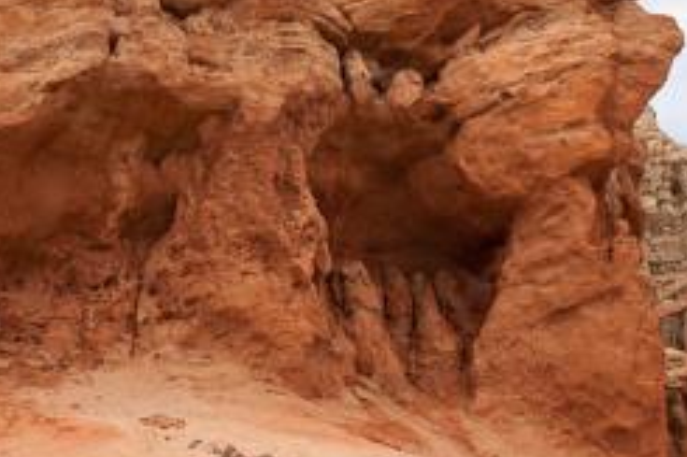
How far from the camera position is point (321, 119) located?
1506 centimetres

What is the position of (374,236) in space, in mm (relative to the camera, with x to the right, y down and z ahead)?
(421, 108, 17269)

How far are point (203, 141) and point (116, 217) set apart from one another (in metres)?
1.26

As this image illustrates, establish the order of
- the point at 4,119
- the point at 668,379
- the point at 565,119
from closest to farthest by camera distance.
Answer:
the point at 4,119, the point at 565,119, the point at 668,379

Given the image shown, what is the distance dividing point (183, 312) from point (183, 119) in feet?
6.86

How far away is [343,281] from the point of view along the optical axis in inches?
625

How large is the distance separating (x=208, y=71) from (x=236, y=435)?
4562mm

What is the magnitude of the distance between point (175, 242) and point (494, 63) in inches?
195

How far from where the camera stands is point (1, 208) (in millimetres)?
13224

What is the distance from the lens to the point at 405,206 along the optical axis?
1710 cm

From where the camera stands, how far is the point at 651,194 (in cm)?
5343

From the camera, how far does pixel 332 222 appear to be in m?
16.6

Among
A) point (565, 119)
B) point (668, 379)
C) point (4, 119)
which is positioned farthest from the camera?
point (668, 379)

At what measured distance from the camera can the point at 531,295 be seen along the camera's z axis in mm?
15849

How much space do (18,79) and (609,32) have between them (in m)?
7.30

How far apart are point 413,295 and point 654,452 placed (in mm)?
3649

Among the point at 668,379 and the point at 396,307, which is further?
the point at 668,379

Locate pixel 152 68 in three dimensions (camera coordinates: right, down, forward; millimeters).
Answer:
(-1983, -1668, 13309)

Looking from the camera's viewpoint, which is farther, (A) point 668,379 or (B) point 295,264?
(A) point 668,379

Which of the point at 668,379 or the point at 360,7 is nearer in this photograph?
the point at 360,7

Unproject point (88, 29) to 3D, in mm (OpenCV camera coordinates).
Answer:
(-2631, -2059, 13192)

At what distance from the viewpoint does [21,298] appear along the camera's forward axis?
43.7ft

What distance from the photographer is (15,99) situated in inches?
507
